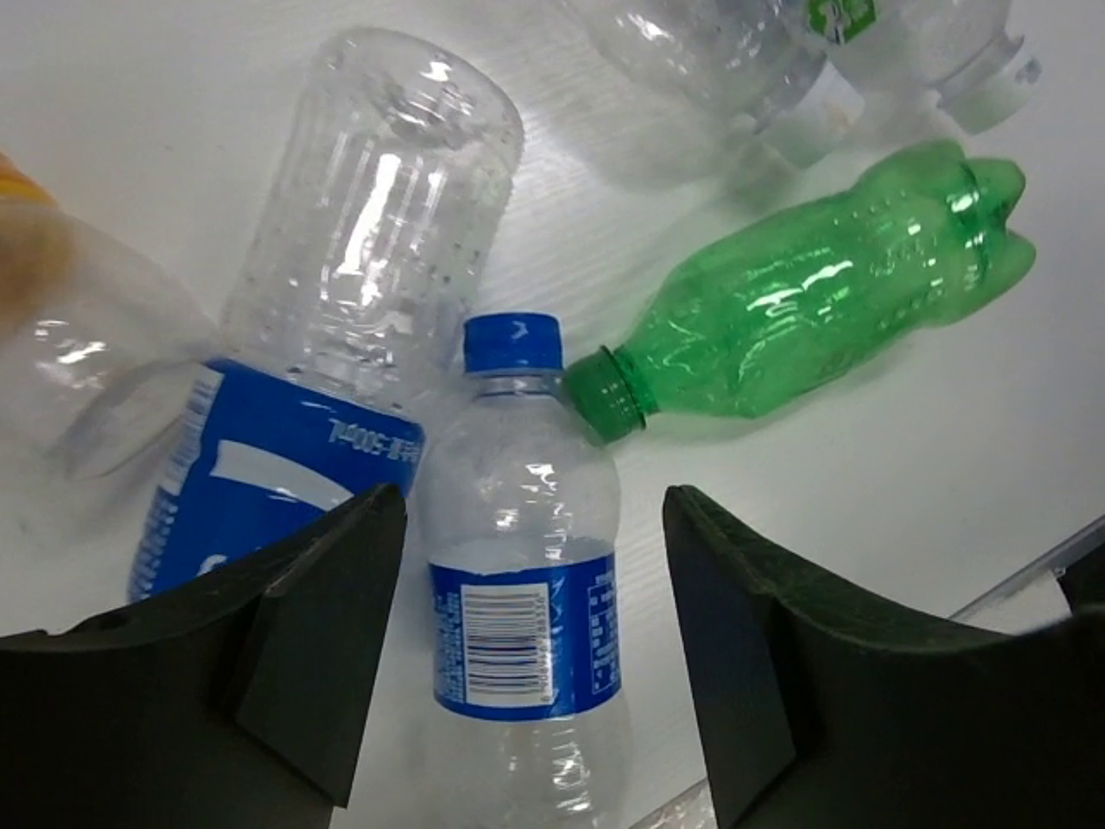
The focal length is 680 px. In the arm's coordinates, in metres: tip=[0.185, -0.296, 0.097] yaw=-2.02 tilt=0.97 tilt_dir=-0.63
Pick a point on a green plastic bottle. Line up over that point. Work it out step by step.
Green plastic bottle: pixel (777, 310)
Going straight down, the gripper lands at: (503, 491)
Error right in the picture ≈ 0.094 m
Error up in the picture ≈ 0.059 m
Picture right, in the arm's axes = (cos(yaw), sin(yaw)) = (cos(-2.02), sin(-2.02)) = (-0.434, -0.901)
Picture up, in the arm's axes = (-sin(yaw), cos(yaw)) = (0.901, -0.434)
Move = error right × picture right + error up × picture up = 0.094 × (-0.434, -0.901) + 0.059 × (0.901, -0.434) = (0.012, -0.110) m
New position = tip + move = (0.185, -0.296) + (0.012, -0.110) = (0.197, -0.406) m
Length of the move = √(0.012² + (-0.110)²) = 0.111 m
Lined up before the move (within 0.02 m)? 0.111 ≥ 0.02, so no
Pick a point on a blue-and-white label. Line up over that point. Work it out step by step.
Blue-and-white label: pixel (527, 638)
Going straight down, the gripper lands at: (503, 491)
Error right in the picture ≈ 0.006 m
Error up in the picture ≈ -0.038 m
Picture right, in the arm's axes = (cos(yaw), sin(yaw)) = (cos(-2.02), sin(-2.02)) = (-0.434, -0.901)
Picture up, in the arm's axes = (-sin(yaw), cos(yaw)) = (0.901, -0.434)
Move = error right × picture right + error up × picture up = 0.006 × (-0.434, -0.901) + (-0.038) × (0.901, -0.434) = (-0.037, 0.011) m
New position = tip + move = (0.185, -0.296) + (-0.037, 0.011) = (0.148, -0.285) m
Length of the move = √((-0.037)² + 0.011²) = 0.039 m
Lined up before the move (within 0.02 m)? 0.039 ≥ 0.02, so no
